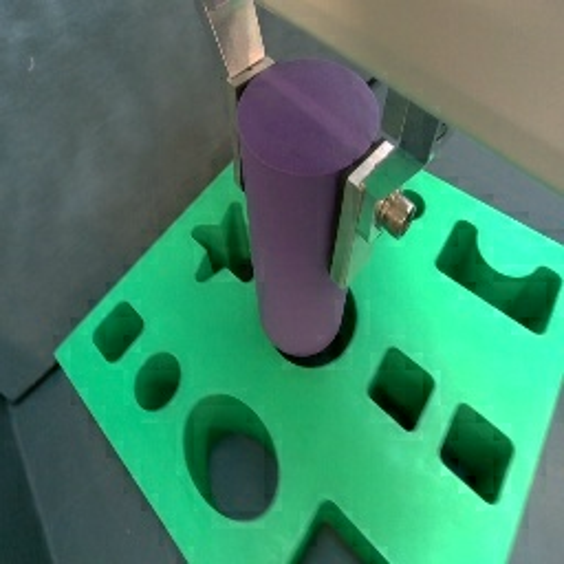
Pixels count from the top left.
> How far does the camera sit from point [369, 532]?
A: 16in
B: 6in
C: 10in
B
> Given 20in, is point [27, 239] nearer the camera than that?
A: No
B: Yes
B
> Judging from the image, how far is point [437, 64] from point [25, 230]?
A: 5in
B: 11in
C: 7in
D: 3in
B
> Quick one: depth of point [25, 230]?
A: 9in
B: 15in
A
